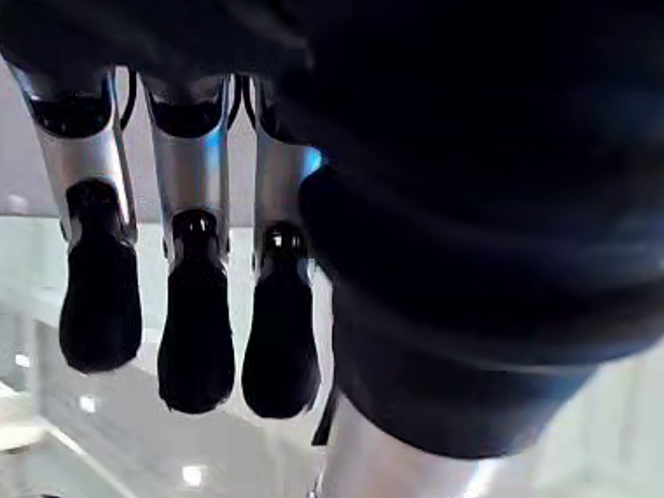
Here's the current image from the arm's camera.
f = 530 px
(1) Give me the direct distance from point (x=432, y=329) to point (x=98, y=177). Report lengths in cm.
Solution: Roughly 8.8 cm in a straight line.
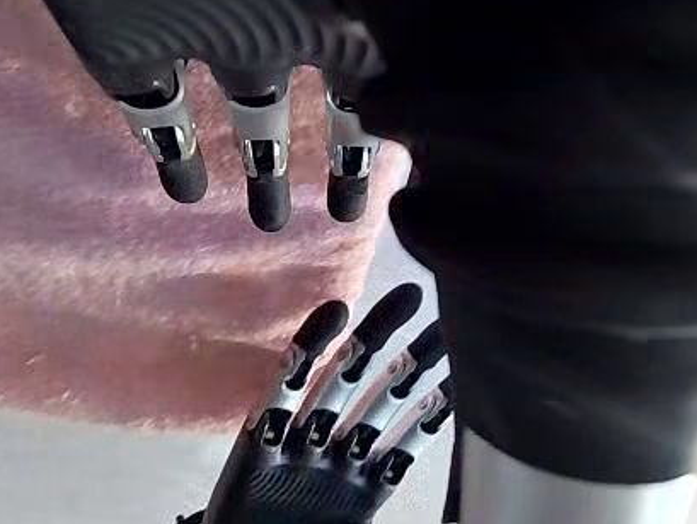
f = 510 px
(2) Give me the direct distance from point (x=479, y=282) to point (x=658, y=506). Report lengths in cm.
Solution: Roughly 4.6 cm in a straight line.
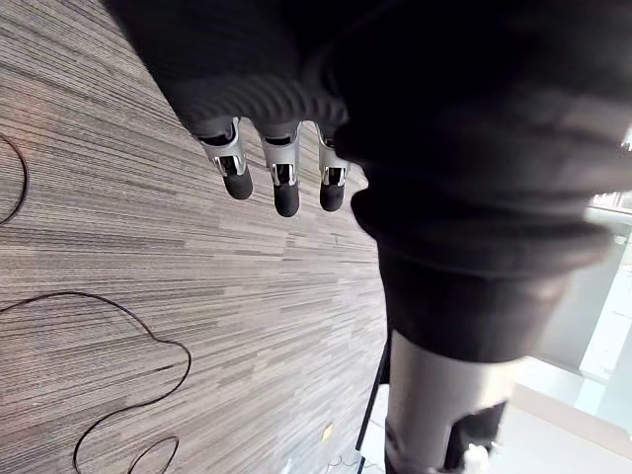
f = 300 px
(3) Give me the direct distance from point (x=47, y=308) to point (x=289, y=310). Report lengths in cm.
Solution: Roughly 75.7 cm in a straight line.
